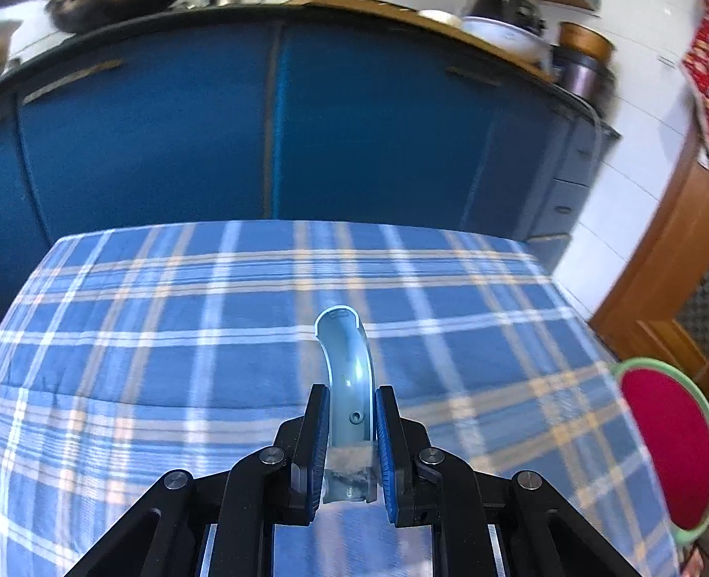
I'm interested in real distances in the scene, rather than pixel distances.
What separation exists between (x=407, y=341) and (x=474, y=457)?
0.089m

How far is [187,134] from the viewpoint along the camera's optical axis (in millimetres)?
358

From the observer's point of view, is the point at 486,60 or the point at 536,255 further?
the point at 536,255

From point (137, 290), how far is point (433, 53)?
0.547 metres

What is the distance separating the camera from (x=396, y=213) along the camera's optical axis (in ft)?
2.091

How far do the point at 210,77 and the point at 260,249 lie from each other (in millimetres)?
275

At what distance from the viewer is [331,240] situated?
0.943 ft

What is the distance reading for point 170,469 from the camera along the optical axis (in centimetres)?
12.2

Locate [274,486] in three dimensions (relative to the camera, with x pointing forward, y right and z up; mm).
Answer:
(68, -21, -50)

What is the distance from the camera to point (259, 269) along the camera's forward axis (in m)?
0.246

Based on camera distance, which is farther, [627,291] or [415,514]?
[627,291]

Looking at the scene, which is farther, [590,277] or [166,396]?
[590,277]

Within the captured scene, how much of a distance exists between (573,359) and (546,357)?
0.100 ft

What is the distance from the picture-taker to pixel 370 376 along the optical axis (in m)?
0.122

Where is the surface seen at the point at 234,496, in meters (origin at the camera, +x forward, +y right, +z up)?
(0.057, -0.028, -0.047)

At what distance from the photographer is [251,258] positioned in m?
0.256

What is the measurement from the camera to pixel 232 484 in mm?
62
